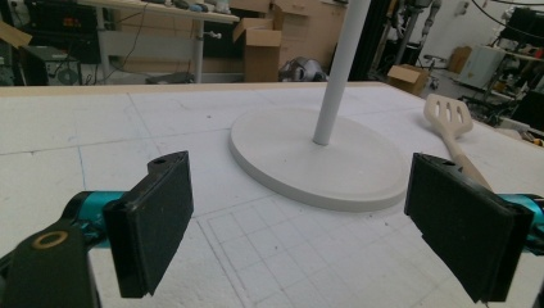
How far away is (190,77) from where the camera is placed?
2.21 metres

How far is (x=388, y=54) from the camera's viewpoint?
11.820ft

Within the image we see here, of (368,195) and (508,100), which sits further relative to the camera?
(508,100)

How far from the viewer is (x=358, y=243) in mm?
214

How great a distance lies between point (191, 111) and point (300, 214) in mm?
220

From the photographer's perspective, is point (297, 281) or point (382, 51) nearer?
point (297, 281)

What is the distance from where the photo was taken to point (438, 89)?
3.56 m

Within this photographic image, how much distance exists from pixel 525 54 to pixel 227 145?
4.29 metres

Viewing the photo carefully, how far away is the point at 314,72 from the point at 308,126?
7.685 feet

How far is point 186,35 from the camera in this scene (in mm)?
2167

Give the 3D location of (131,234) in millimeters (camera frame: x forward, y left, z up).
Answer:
(65, 33, -19)

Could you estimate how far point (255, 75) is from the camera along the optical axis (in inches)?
91.97

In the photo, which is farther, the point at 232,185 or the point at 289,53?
the point at 289,53

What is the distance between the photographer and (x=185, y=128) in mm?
324

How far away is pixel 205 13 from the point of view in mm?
1421

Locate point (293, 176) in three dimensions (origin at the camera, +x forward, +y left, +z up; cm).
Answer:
(25.9, -1.9, -2.1)

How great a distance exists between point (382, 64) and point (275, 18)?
182.2 cm
